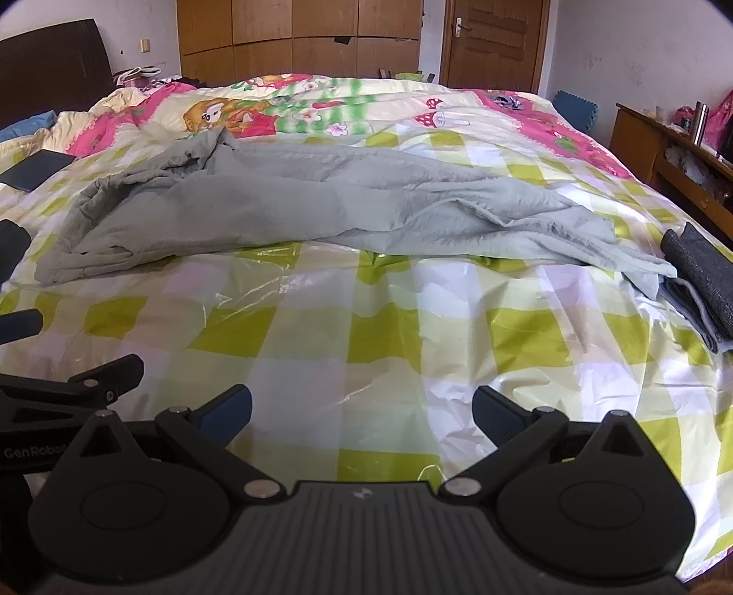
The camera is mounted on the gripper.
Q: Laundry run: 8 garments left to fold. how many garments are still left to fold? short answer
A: 8 garments
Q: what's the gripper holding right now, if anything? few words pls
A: nothing, it's empty
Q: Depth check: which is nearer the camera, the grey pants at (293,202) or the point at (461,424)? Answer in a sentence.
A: The grey pants at (293,202) and the point at (461,424) differ in depth, and the closer of them is the point at (461,424).
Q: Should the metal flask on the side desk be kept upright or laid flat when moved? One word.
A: Upright
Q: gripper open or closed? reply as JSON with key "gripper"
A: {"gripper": "open"}
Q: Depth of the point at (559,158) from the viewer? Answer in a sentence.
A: Along the camera's viewing axis, the point at (559,158) is 21.7 inches out.
